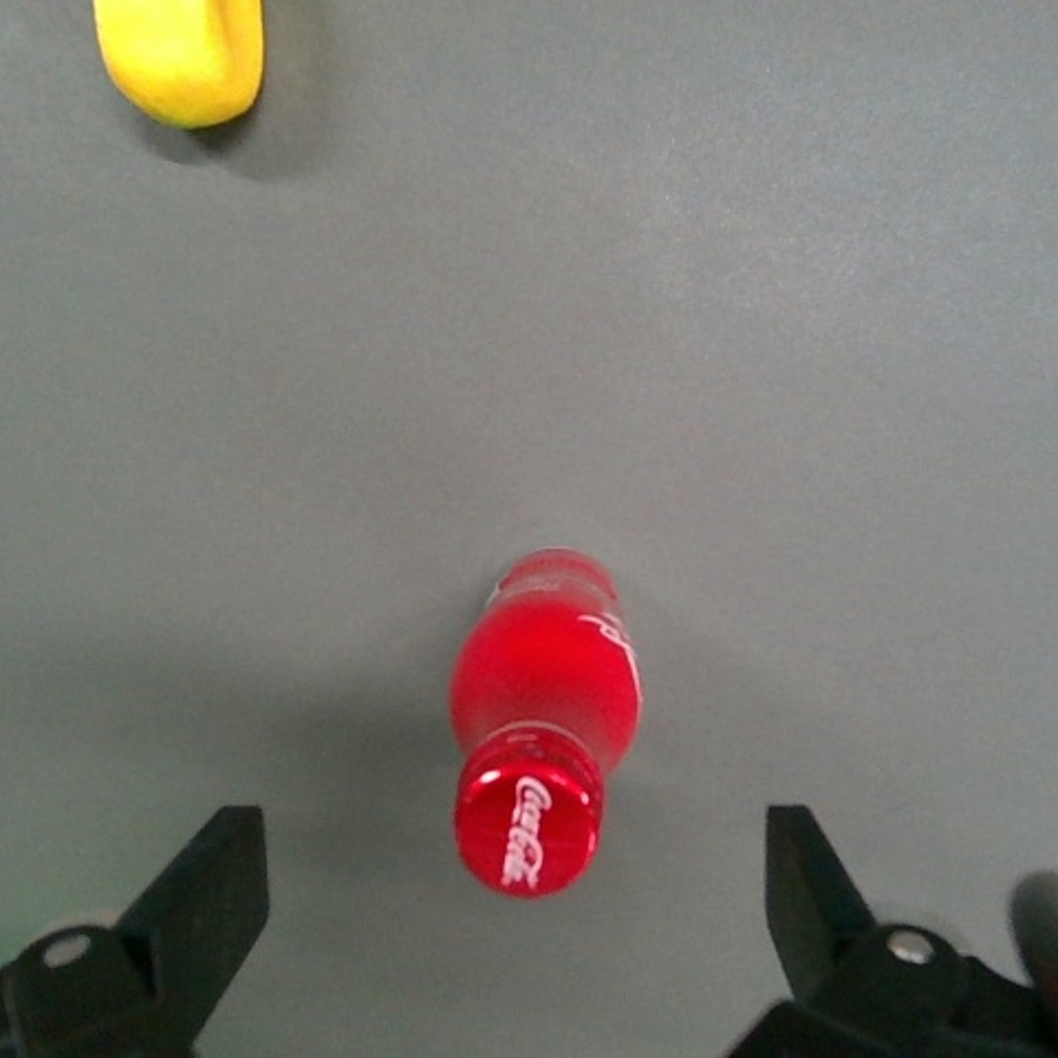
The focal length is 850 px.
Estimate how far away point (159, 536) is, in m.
0.327
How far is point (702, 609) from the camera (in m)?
0.331
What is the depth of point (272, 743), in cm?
33.6
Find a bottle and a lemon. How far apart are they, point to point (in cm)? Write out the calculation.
Bottle: at (552, 671), depth: about 18.7 cm
Lemon: at (179, 56), depth: about 27.0 cm
Offset in the image plane: about 21.9 cm
Depth offset = 27.0 - 18.7 = 8.3 cm
Total distance = sqrt(offset in the image plane^2 + depth offset^2) = sqrt(21.9^2 + 8.3^2) = 23.4 cm
